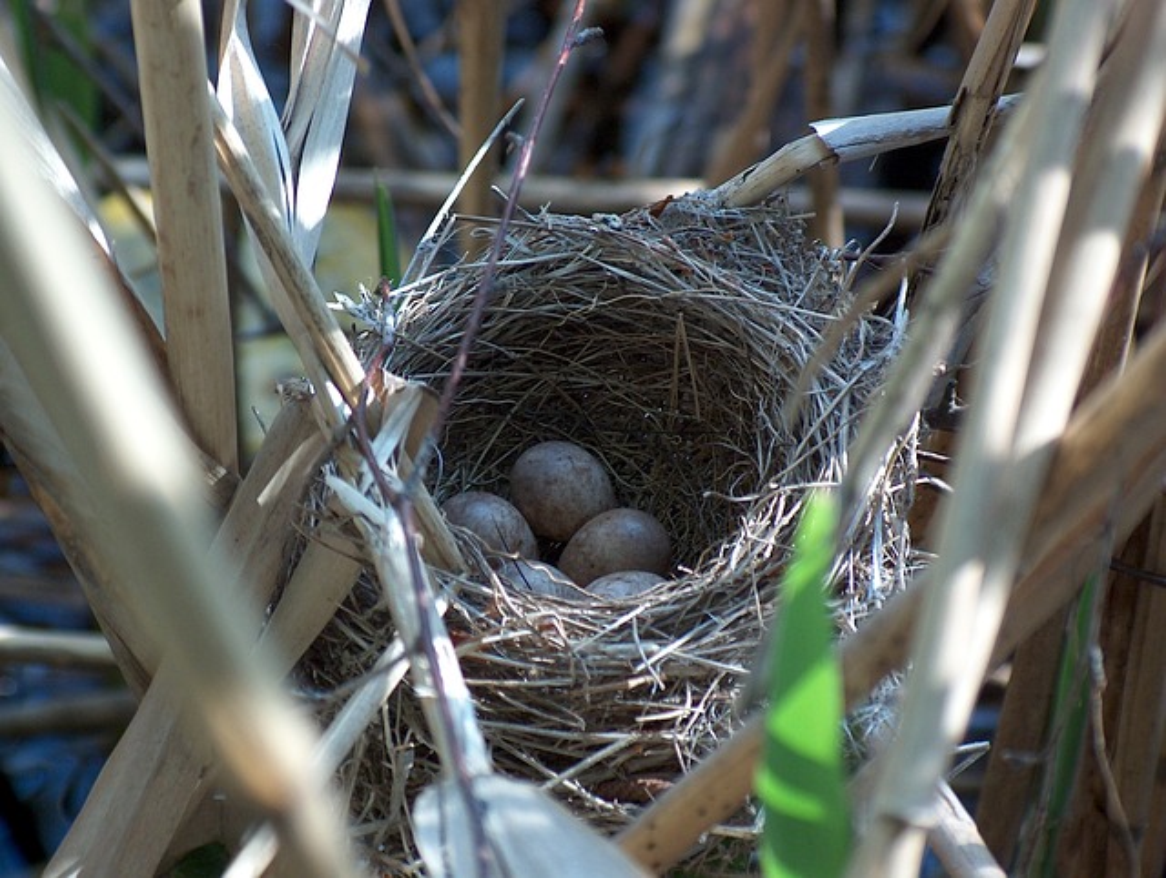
The true length of the small brown egg at (x=616, y=547), not its pixel size, is 2 centimeters.
The small brown egg at (x=616, y=547) has a depth from the camera of 45 centimeters.
distance from the small brown egg at (x=616, y=547) to the thin dry blade of grass at (x=837, y=148) is roughly 10 centimeters
Relative to the camera, the green leaf at (x=387, y=235) sits at a depth of 45 centimeters.
